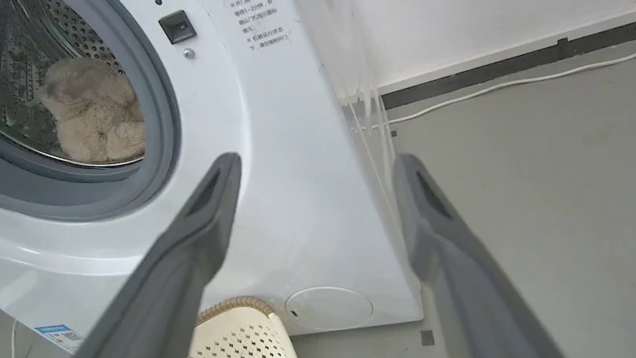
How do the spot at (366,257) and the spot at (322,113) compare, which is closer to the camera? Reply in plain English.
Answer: the spot at (322,113)
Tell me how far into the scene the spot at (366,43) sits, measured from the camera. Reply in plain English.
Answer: Around 816 mm.
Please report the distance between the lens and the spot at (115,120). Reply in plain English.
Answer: Maybe 528 mm.
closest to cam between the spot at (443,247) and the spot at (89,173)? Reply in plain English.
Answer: Closer: the spot at (443,247)
